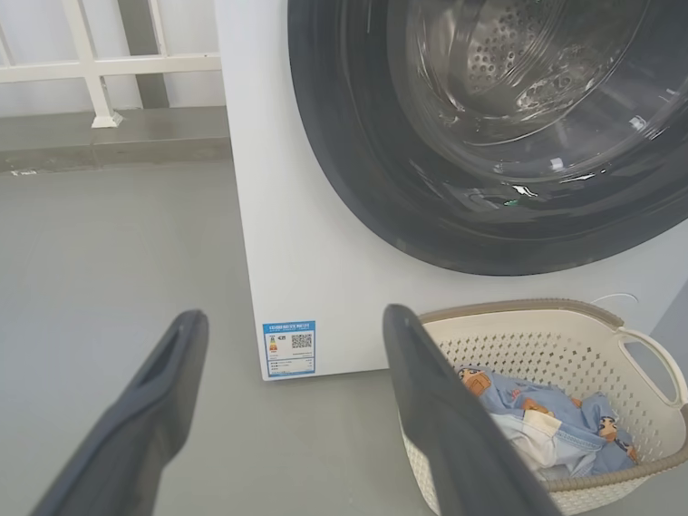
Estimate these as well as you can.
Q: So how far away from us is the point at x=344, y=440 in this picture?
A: 56.3 centimeters
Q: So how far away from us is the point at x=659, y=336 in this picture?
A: 72.6 centimeters
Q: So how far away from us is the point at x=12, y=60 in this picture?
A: 97.2 centimeters
